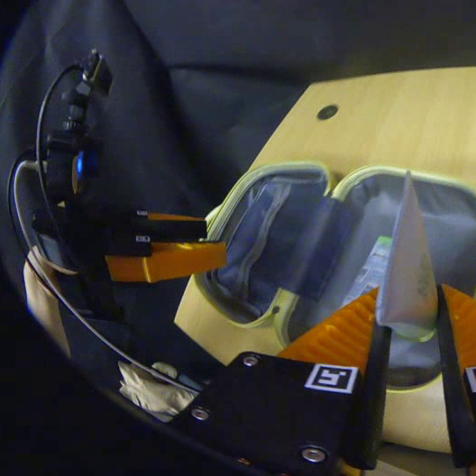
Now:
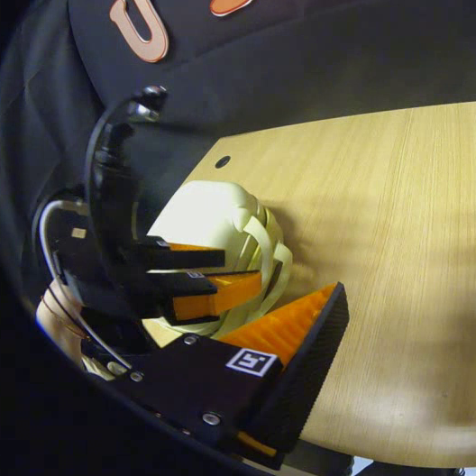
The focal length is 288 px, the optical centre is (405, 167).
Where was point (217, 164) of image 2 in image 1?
[320, 115]
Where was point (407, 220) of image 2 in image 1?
out of view
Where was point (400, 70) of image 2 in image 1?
out of view
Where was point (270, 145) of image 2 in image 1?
[401, 95]
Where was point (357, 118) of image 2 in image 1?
out of view
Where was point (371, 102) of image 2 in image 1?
out of view
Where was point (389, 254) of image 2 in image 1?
out of view
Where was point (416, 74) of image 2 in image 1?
out of view
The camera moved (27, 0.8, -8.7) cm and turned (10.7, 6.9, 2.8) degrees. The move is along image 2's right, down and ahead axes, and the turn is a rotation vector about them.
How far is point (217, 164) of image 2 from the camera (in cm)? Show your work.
Match in image 1: (320, 115)
Lens distortion: too large to triangulate
Depth by eye ≈ 71.2 cm
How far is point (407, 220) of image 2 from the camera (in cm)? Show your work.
Match in image 1: out of view, so can't triangulate
Depth by eye ≈ 42.7 cm
